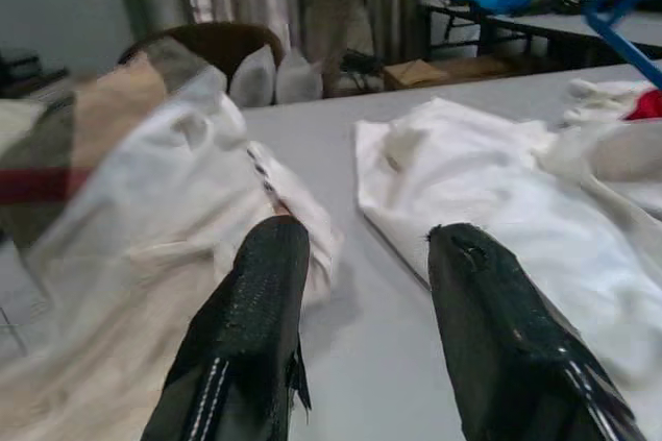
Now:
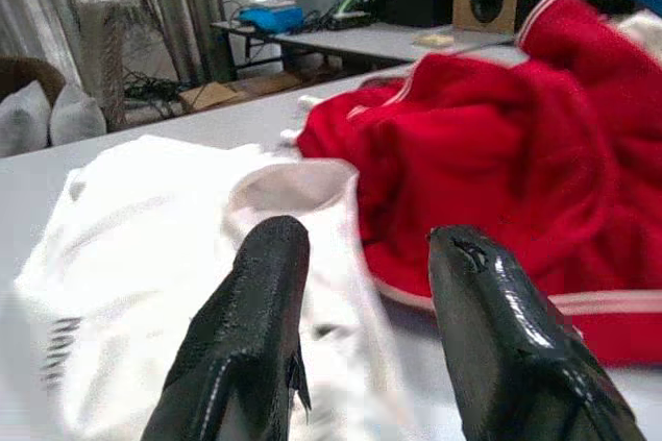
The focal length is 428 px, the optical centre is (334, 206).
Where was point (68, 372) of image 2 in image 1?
hidden
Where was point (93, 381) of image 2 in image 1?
hidden
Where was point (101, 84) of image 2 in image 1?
[325, 53]
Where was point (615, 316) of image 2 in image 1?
out of view
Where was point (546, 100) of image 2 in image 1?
out of view
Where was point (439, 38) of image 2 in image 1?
out of view
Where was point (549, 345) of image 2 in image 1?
on the gripper
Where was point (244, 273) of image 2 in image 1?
on the gripper
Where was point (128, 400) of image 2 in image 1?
hidden
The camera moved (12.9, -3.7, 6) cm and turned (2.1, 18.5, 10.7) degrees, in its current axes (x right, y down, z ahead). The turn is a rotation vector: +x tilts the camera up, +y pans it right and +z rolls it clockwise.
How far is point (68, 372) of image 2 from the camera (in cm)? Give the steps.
In image 1: hidden, so can't triangulate
Depth by eye: about 21.2 cm
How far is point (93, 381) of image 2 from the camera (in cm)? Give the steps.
In image 1: hidden, so can't triangulate
Depth by eye: about 20.8 cm
